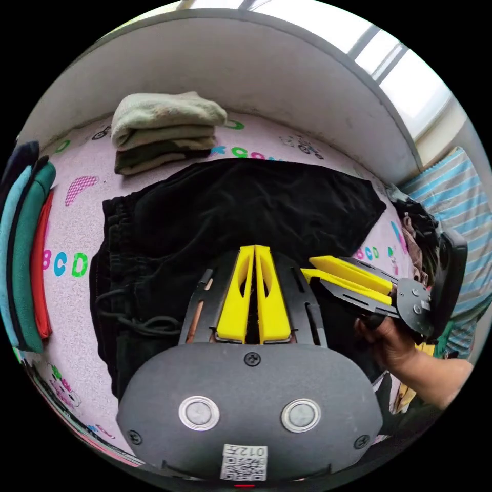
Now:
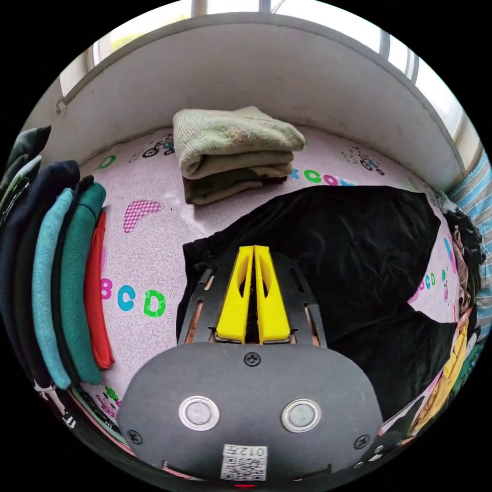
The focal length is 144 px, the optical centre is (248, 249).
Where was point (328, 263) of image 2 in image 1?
[236, 220]
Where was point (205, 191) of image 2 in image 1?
[132, 161]
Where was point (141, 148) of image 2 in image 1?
[92, 132]
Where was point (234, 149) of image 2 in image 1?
[157, 123]
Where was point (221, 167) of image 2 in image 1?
[145, 140]
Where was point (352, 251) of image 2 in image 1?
[267, 212]
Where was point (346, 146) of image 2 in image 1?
[287, 133]
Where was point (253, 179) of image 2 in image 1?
[176, 151]
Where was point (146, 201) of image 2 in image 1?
[86, 177]
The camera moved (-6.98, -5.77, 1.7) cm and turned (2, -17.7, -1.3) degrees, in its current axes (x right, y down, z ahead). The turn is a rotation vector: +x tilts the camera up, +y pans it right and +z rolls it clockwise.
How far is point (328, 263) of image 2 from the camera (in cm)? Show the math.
Same point in image 1: (236, 220)
Lens distortion: too large to triangulate
Depth ≈ 19.7 cm
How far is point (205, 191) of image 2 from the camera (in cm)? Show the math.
Same point in image 1: (132, 161)
Lens distortion: too large to triangulate
Depth ≈ 22.0 cm
